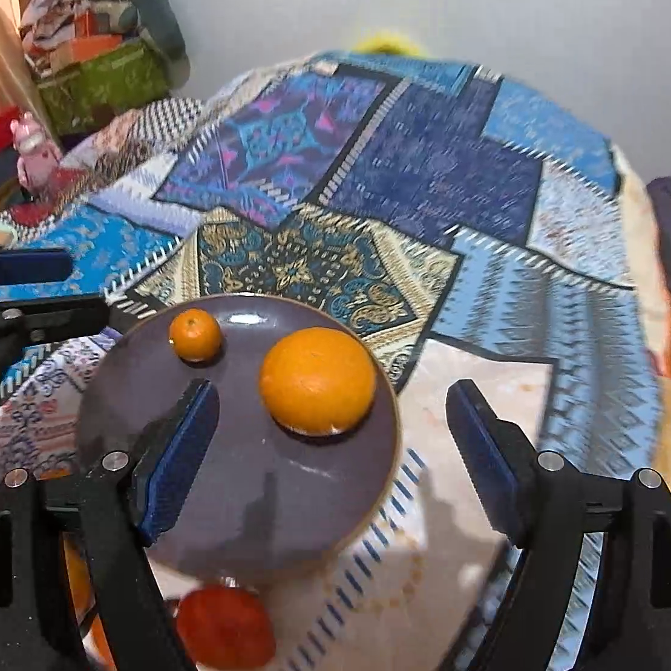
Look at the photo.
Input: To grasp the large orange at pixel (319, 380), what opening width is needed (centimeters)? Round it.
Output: 6 cm
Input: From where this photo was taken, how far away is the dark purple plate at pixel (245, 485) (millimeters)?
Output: 184 mm
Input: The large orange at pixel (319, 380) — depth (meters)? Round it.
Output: 0.19 m
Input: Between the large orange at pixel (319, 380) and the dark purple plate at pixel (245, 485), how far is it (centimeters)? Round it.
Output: 7 cm
